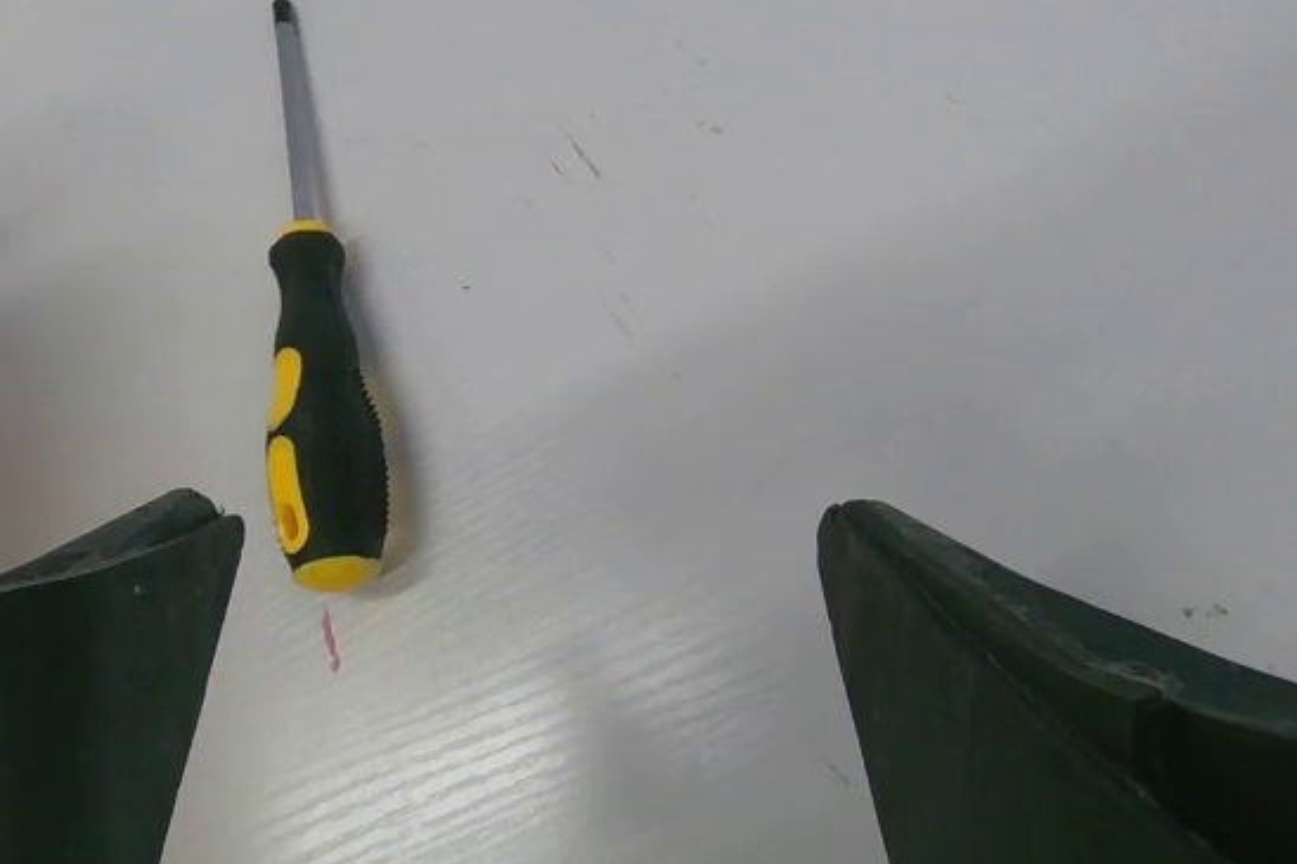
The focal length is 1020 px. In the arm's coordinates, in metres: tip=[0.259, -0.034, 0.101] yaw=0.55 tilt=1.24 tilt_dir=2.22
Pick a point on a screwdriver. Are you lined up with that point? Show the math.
Screwdriver: pixel (323, 443)
Going straight down, the gripper lands at: (642, 616)
Gap right in the image ~ -0.071 m
Gap up in the image ~ 0.039 m
Image right, in the arm's axes = (cos(yaw), sin(yaw)) = (cos(0.55), sin(0.55)) = (0.853, 0.523)
Image up, in the arm's axes = (-sin(yaw), cos(yaw)) = (-0.523, 0.853)
Move = gap right * image right + gap up * image up = -0.071 * (0.853, 0.523) + 0.039 * (-0.523, 0.853) = (-0.081, -0.004) m
New position = tip + move = (0.259, -0.034) + (-0.081, -0.004) = (0.178, -0.038) m
Distance to move = sqrt((-0.081)**2 + (-0.004)**2) = 0.081 m
Lined up (within 0.02 m)? 0.081 >= 0.02, so no
